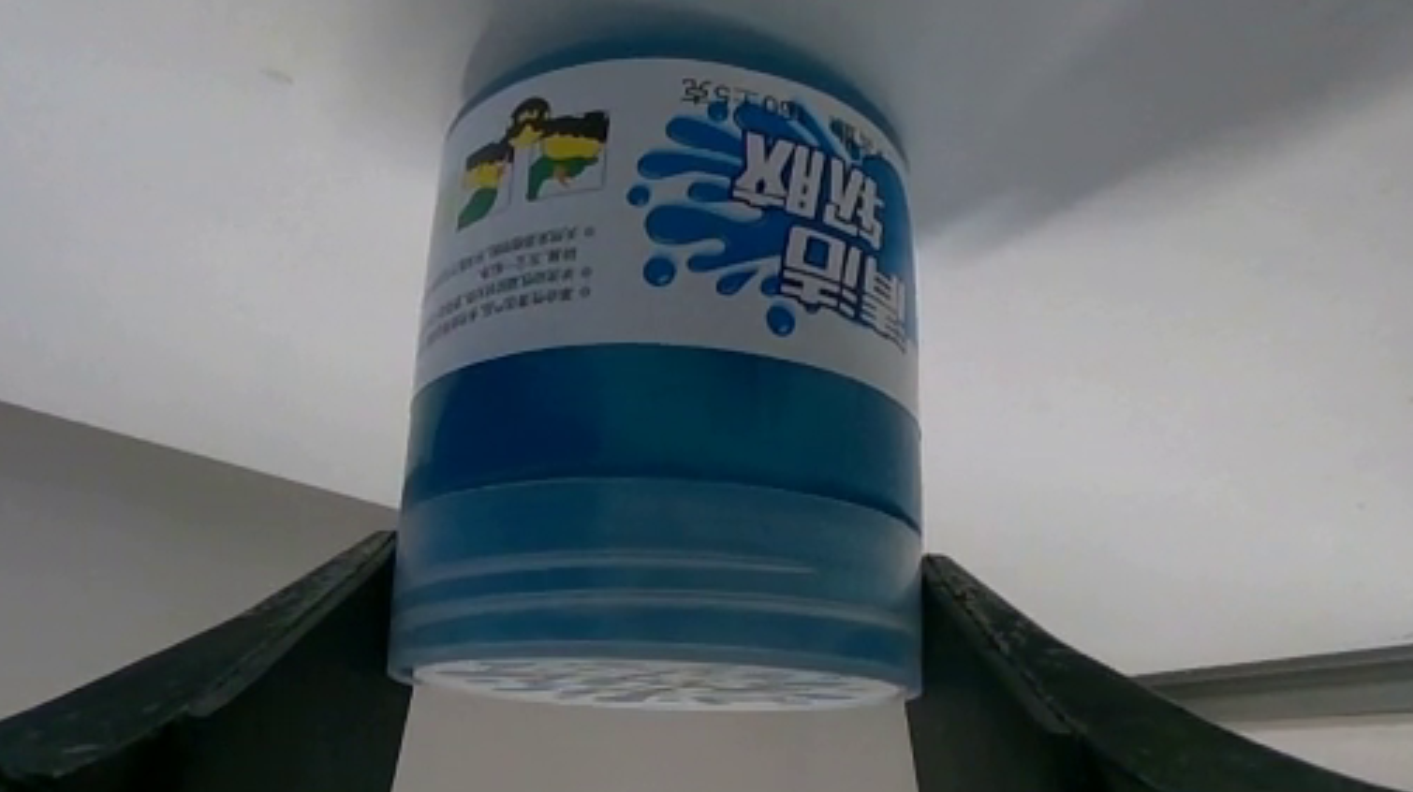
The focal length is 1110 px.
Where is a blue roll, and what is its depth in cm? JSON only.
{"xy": [664, 374], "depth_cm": 11.3}
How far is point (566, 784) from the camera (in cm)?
39.5
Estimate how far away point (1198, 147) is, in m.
0.14
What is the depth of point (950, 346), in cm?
20.6
